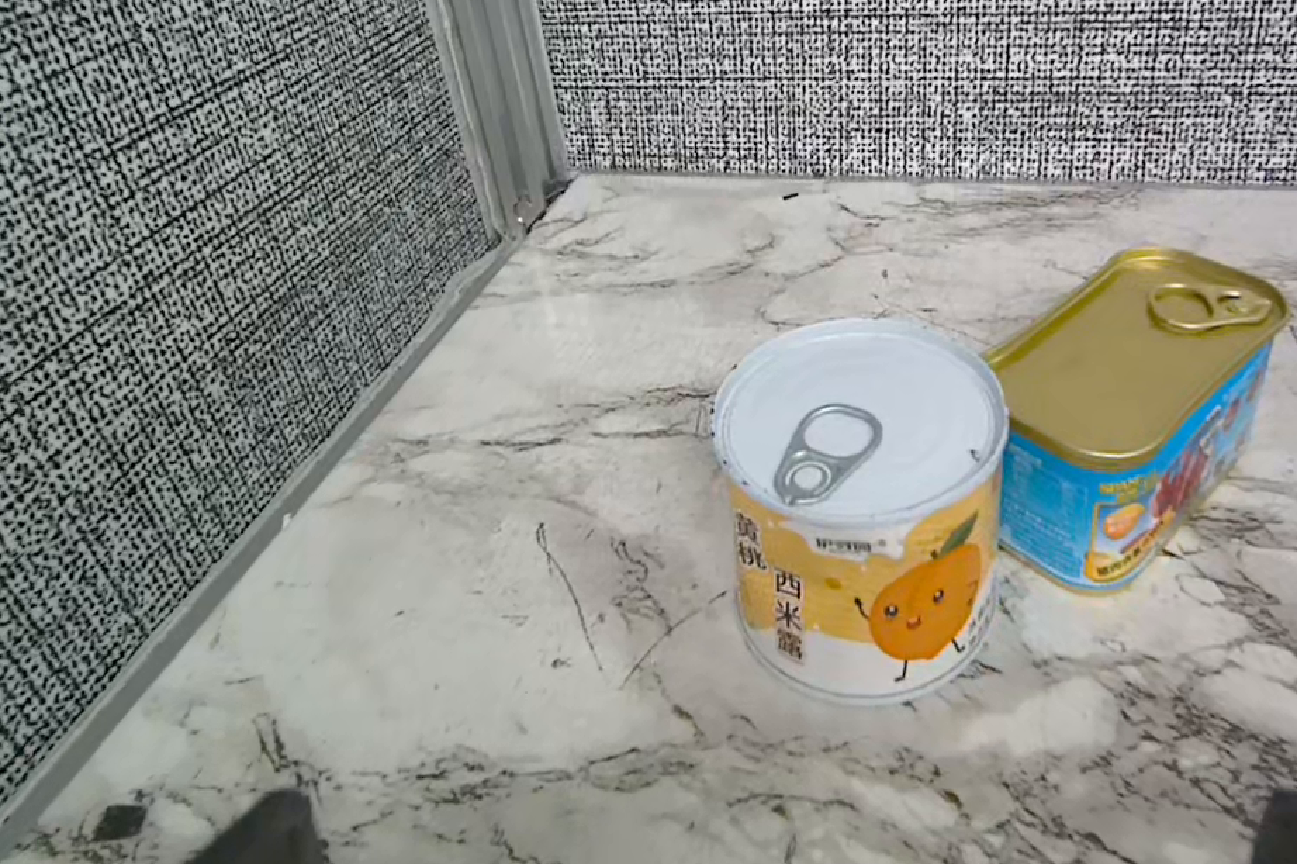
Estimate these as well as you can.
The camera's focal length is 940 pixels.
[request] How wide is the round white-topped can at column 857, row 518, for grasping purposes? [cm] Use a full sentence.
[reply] The round white-topped can at column 857, row 518 is roughly 6.3 centimeters across.
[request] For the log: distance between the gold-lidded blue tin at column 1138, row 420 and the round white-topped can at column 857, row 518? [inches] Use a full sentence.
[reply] From the gold-lidded blue tin at column 1138, row 420 to the round white-topped can at column 857, row 518 it is 3.4 inches.
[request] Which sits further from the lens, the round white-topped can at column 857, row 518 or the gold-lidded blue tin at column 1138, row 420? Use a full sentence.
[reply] For the gold-lidded blue tin at column 1138, row 420 versus the round white-topped can at column 857, row 518, the deeper object is the gold-lidded blue tin.
